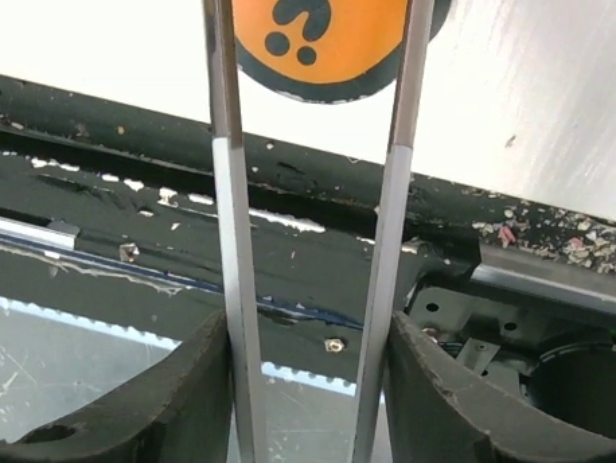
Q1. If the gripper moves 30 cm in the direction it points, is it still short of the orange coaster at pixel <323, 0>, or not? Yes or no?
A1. no

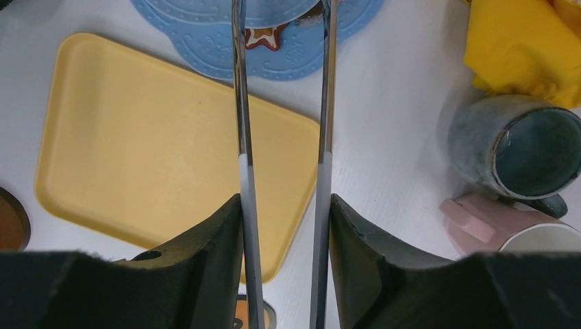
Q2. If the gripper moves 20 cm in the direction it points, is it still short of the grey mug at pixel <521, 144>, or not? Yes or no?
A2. no

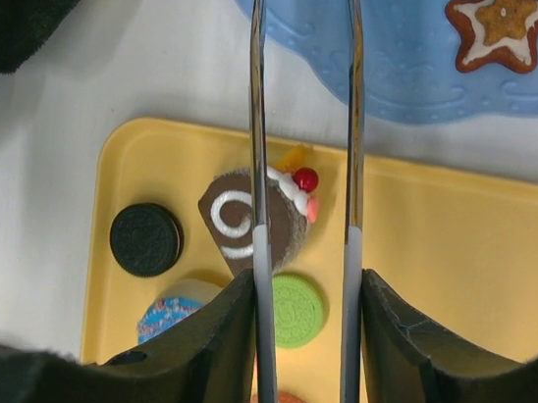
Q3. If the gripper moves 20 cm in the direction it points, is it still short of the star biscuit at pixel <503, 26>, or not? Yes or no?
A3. no

